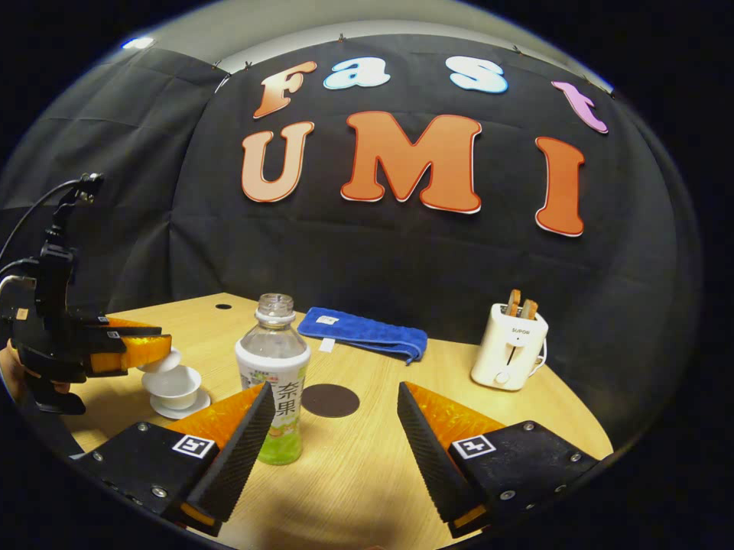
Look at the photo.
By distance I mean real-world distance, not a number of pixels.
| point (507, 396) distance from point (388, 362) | 26 cm |
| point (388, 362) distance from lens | 47 cm |
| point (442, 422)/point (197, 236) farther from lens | point (197, 236) |
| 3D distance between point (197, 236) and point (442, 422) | 97 cm |
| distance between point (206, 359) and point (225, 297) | 44 cm |
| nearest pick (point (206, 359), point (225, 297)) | point (206, 359) |
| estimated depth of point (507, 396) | 35 cm |
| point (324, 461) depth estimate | 19 cm |
